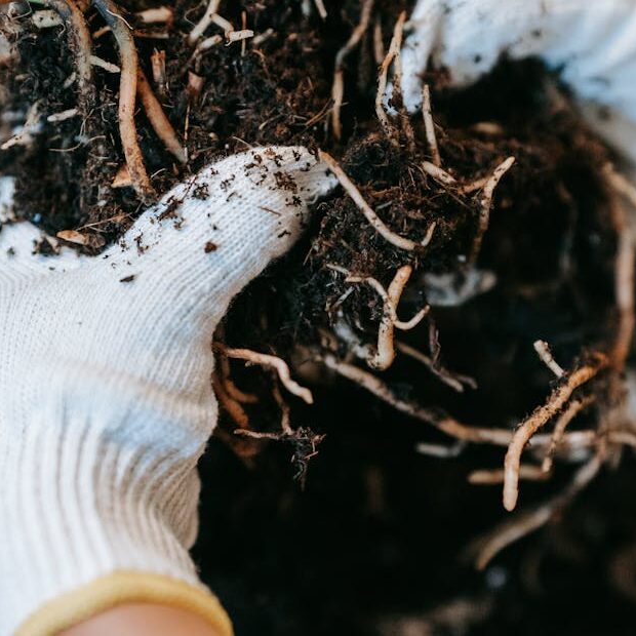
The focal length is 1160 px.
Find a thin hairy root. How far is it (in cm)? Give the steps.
Location: (412, 407)
Endpoints: (320, 358), (507, 444)
Size in the image = sqrt((507 - 320)^2 + (444 - 358)^2) = 206 px
True size ≈ 5.7 cm
Depth = focal length * true size / size in the image = 1160 * 5.7 / 206 = 32.1 cm
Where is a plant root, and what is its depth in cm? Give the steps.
Location: (623, 287)
Endpoints: (614, 197), (623, 369)
Size in the image = sqrt((623 - 614)^2 + (369 - 197)^2) = 172 px
True size ≈ 5.1 cm
Depth = focal length * true size / size in the image = 1160 * 5.1 / 172 = 34.4 cm
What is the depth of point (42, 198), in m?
0.306
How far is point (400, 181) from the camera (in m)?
0.289
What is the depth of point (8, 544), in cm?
25.9
